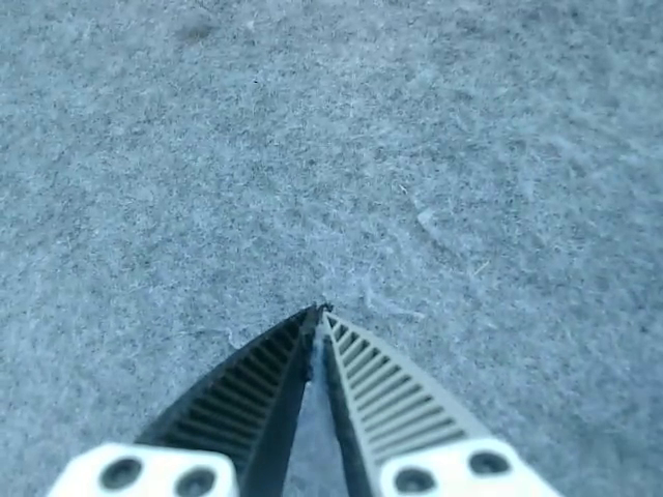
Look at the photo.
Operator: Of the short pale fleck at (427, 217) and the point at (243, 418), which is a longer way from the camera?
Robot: The short pale fleck at (427, 217).
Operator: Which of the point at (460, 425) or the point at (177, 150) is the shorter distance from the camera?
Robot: The point at (460, 425).
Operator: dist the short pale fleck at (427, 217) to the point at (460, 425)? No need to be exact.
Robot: 9 cm.
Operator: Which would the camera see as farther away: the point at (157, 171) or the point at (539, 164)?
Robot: The point at (157, 171).
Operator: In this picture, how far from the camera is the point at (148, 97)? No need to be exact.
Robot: 21 cm.
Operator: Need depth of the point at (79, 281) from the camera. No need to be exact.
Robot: 20 cm.
